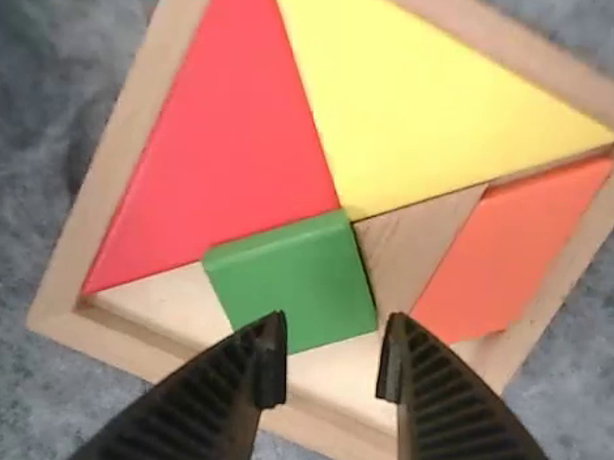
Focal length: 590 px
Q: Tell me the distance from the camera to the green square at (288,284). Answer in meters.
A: Approx. 0.148 metres.
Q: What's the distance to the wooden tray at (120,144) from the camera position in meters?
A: Approx. 0.143 metres.
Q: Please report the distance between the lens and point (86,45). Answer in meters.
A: Approx. 0.145 metres.
